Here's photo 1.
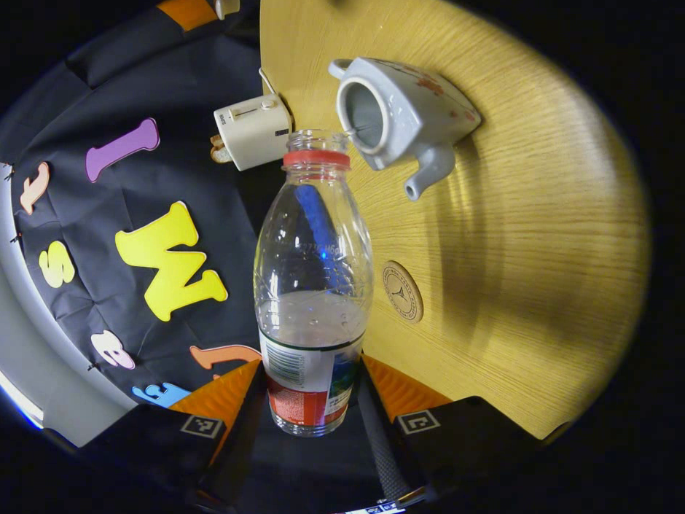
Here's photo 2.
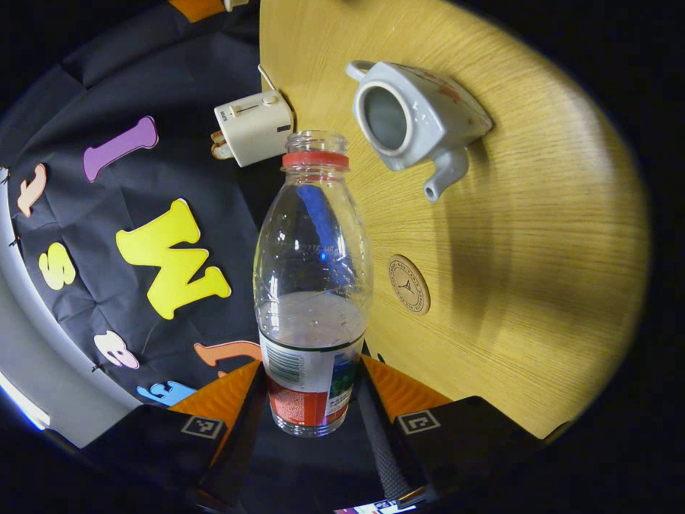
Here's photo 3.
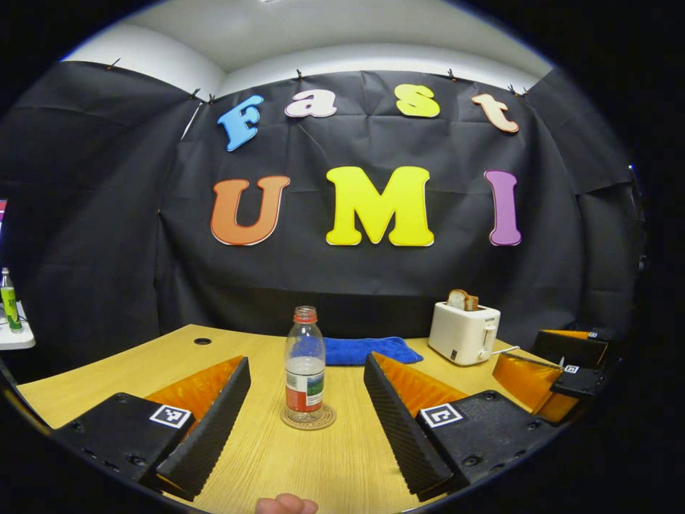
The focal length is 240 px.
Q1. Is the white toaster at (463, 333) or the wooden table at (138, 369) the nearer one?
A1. The wooden table.

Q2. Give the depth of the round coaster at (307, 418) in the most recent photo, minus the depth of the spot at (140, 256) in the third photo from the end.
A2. -23.7 cm.

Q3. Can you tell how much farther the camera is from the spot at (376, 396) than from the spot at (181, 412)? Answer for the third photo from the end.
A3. 3.6 cm.

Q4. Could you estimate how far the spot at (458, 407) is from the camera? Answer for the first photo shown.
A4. 6.7 cm.

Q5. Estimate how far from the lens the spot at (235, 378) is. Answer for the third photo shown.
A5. 10.2 cm.

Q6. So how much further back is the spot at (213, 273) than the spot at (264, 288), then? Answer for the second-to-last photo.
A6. 46.8 cm.

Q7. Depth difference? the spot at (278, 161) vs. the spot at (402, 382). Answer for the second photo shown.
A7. 47.2 cm.

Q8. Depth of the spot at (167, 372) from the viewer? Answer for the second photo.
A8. 61.9 cm.

